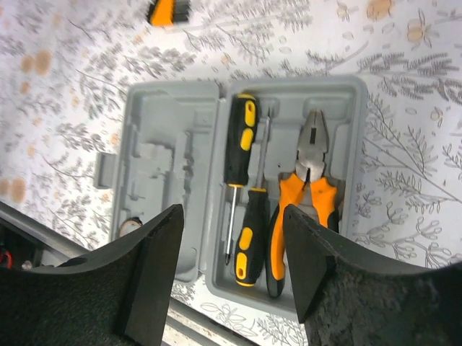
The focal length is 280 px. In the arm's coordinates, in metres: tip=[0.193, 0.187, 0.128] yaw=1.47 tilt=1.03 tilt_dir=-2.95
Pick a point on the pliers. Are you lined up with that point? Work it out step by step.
Pliers: at (312, 147)
Where the gripper would land, going straight down: (291, 207)
Offset right in the picture ≈ 0.025 m
Offset up in the picture ≈ 0.049 m
Picture right, in the arm's axes = (cos(yaw), sin(yaw)) = (cos(1.47), sin(1.47)) = (0.101, 0.995)
Picture up, in the arm's axes = (-sin(yaw), cos(yaw)) = (-0.995, 0.101)
Move = offset right × picture right + offset up × picture up = 0.025 × (0.101, 0.995) + 0.049 × (-0.995, 0.101) = (-0.046, 0.030) m
Target = tip + move = (0.193, 0.187) + (-0.046, 0.030) = (0.147, 0.217) m
Length of the move = √((-0.046)² + 0.030²) = 0.055 m
Lined up (within 0.02 m)? 0.055 ≥ 0.02, so no
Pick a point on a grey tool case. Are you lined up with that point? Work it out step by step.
Grey tool case: at (169, 162)
Where the gripper would land, going straight down: (291, 207)
Offset right in the picture ≈ -0.122 m
Offset up in the picture ≈ 0.046 m
Picture right, in the arm's axes = (cos(yaw), sin(yaw)) = (cos(1.47), sin(1.47)) = (0.101, 0.995)
Picture up, in the arm's axes = (-sin(yaw), cos(yaw)) = (-0.995, 0.101)
Move = offset right × picture right + offset up × picture up = -0.122 × (0.101, 0.995) + 0.046 × (-0.995, 0.101) = (-0.058, -0.117) m
Target = tip + move = (0.193, 0.187) + (-0.058, -0.117) = (0.135, 0.070) m
Length of the move = √((-0.058)² + (-0.117)²) = 0.131 m
Lined up (within 0.02 m)? 0.131 ≥ 0.02, so no
